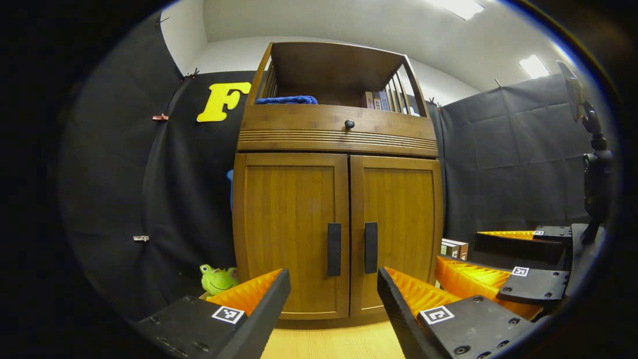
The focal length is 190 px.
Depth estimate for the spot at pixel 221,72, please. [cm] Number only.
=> 100.7
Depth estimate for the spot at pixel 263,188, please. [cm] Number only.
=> 42.7
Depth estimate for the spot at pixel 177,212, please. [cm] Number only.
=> 73.2
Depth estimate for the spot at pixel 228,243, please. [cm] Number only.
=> 78.7
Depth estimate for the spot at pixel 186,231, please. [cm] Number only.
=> 72.9
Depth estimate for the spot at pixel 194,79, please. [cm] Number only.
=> 93.9
